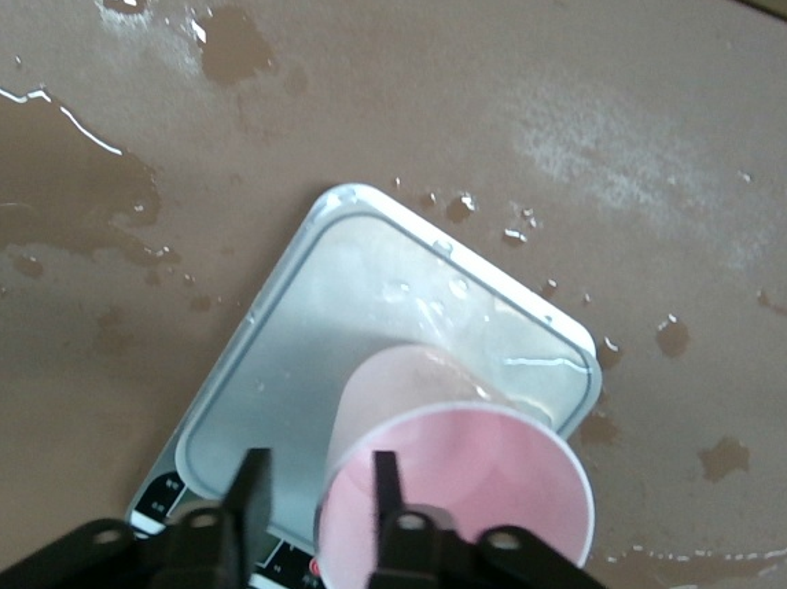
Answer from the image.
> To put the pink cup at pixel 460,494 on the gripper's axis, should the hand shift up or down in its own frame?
down
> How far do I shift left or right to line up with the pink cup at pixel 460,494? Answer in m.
right by 0.053m
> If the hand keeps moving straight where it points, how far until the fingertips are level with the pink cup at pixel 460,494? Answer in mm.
around 49mm
